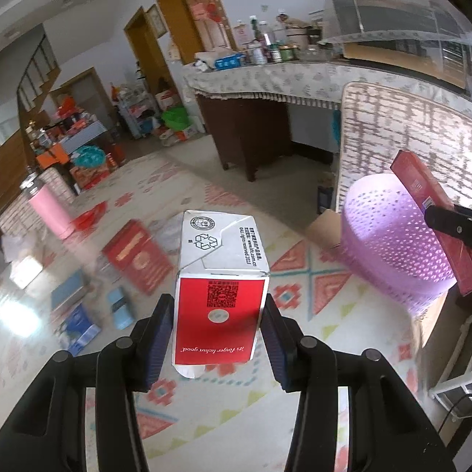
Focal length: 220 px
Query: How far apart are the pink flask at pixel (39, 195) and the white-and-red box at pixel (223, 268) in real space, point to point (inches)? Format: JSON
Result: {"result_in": 20.0}
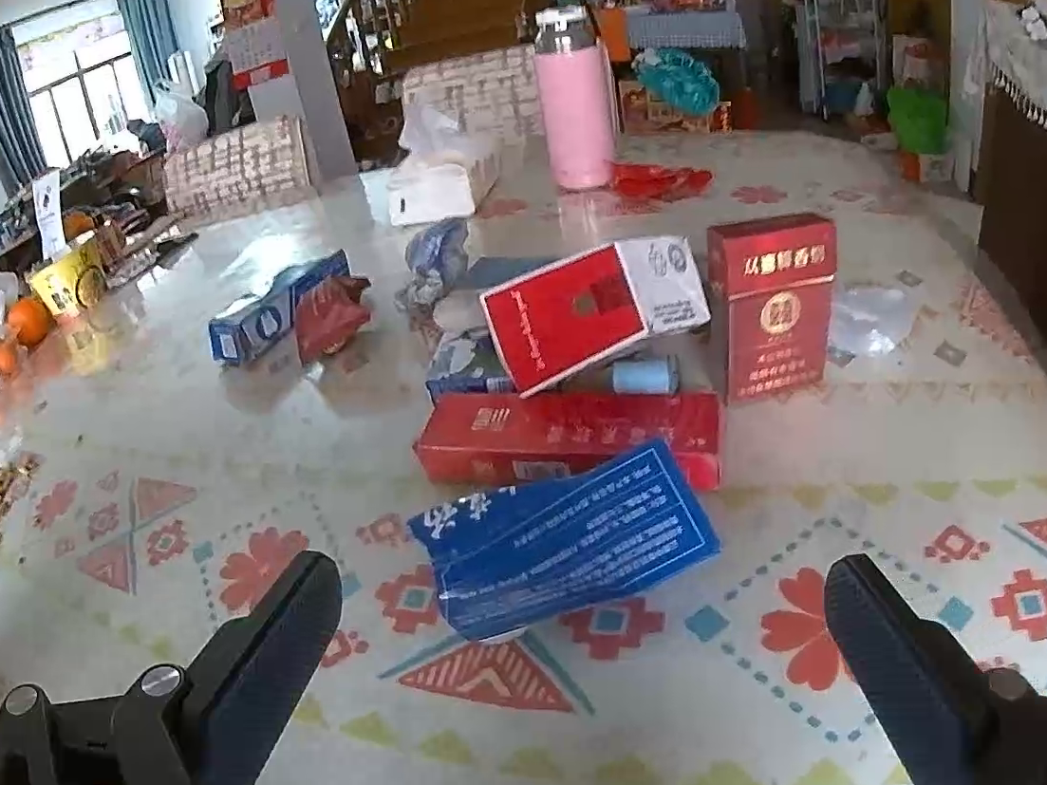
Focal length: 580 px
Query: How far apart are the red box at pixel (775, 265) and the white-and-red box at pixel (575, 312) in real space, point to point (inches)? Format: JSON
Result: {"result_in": 3.5}
